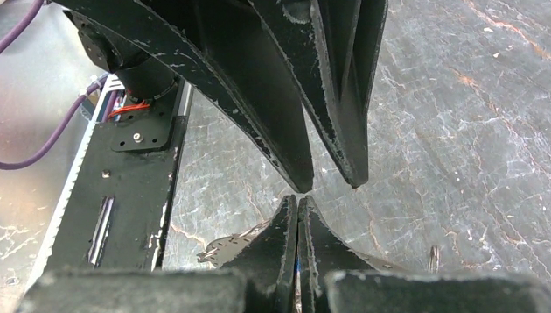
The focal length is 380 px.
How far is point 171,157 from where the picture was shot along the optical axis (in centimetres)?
43.7

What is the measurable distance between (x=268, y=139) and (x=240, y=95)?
0.02 meters

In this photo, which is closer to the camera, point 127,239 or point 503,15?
point 127,239

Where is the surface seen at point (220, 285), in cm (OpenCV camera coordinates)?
(-0.5, 1.1, 3.4)

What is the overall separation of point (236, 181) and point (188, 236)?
0.07m

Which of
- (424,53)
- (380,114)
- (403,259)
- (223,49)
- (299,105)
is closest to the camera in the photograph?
(223,49)

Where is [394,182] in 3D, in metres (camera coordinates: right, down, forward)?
(0.118, 0.026, 0.367)

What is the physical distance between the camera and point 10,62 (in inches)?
23.73

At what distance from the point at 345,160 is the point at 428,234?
0.761ft

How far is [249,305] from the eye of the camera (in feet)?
0.13

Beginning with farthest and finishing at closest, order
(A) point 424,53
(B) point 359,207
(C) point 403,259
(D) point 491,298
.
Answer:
1. (A) point 424,53
2. (B) point 359,207
3. (C) point 403,259
4. (D) point 491,298

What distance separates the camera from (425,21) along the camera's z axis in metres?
0.49

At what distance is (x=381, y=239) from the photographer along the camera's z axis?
338 mm

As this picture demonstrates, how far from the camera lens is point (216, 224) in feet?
1.25

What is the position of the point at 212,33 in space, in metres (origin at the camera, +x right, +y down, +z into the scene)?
(-0.021, -0.041, 0.128)

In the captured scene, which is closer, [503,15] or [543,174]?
[543,174]

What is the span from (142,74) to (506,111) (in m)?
0.41

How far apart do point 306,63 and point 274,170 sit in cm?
29.2

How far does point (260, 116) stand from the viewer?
14.3 cm

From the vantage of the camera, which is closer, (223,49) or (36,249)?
(223,49)

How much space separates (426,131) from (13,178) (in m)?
0.48

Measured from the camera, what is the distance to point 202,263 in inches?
14.15

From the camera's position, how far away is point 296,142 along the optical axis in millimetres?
162
